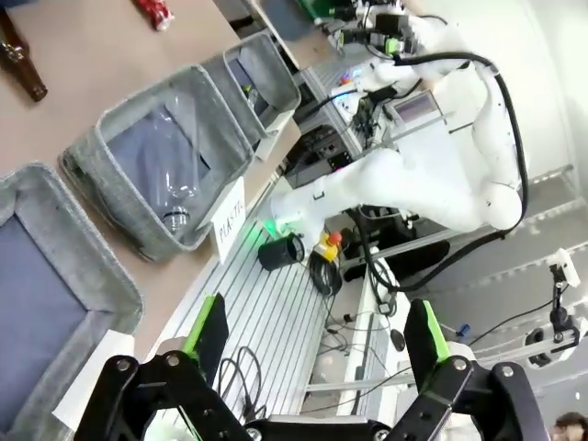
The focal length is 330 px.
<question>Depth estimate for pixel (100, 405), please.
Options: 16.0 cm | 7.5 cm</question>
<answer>7.5 cm</answer>
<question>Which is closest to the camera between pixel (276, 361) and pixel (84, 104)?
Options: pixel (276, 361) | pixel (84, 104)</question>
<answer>pixel (84, 104)</answer>
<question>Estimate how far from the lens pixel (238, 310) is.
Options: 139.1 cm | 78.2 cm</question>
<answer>78.2 cm</answer>
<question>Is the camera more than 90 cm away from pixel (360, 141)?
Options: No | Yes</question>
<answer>Yes</answer>
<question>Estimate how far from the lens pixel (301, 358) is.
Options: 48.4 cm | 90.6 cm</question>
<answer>90.6 cm</answer>
